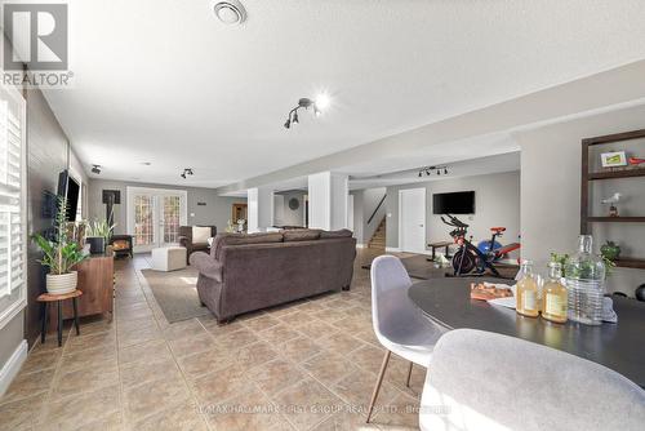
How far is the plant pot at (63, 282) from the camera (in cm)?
216.4
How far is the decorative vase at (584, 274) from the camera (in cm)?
98.5
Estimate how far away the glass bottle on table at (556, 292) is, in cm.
97.2
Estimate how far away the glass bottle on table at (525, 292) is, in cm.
103.4
